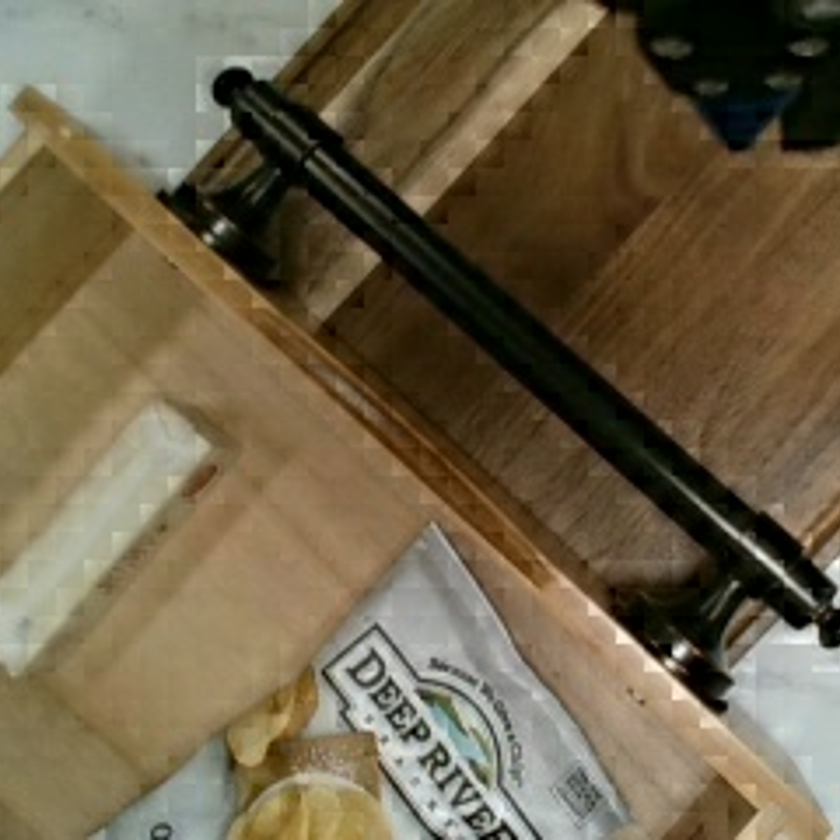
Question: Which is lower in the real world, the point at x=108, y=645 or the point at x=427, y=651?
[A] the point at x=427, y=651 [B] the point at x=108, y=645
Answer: B

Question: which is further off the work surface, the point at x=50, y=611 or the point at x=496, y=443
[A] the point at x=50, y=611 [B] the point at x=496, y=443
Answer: A

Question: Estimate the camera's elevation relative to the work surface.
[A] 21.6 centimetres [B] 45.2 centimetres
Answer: B

